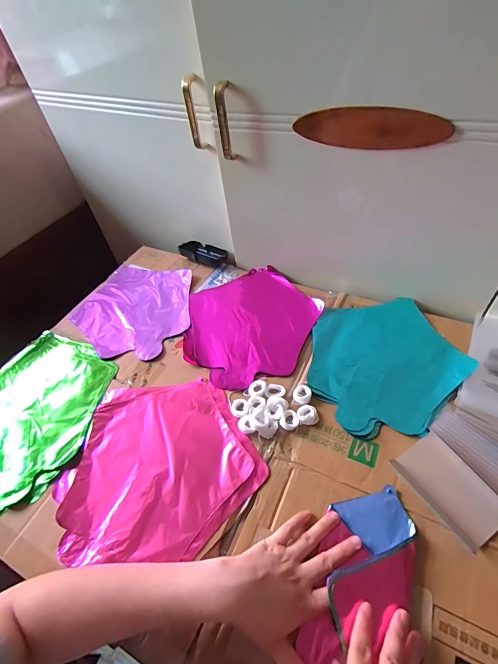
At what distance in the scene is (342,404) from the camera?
483mm

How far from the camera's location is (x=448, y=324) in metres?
0.57

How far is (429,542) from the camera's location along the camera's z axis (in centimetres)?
37.6

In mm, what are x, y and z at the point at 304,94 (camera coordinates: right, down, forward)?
(91, -386, 557)

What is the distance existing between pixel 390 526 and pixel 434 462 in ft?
0.32

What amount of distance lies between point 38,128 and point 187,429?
100.1cm

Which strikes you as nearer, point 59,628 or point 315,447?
point 59,628

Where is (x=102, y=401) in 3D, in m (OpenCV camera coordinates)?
(-0.225, 0.106, 0.526)

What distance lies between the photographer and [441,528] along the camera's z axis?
381 millimetres

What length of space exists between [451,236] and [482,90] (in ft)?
0.82

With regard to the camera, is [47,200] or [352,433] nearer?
[352,433]

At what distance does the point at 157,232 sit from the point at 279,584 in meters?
1.28

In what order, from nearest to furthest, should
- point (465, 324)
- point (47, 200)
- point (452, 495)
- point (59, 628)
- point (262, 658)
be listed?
point (59, 628) < point (262, 658) < point (452, 495) < point (465, 324) < point (47, 200)

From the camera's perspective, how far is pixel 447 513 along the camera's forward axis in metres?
0.39

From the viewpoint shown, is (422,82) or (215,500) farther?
(422,82)

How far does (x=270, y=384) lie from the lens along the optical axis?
51.3cm

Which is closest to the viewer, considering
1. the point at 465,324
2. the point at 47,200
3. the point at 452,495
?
the point at 452,495

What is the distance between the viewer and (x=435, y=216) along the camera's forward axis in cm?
61.4

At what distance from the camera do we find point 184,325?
622 mm

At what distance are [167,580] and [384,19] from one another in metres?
0.83

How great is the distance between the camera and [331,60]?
555 millimetres

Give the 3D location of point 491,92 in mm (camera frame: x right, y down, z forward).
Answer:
(414, -410, 585)

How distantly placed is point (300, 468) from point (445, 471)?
0.17 meters
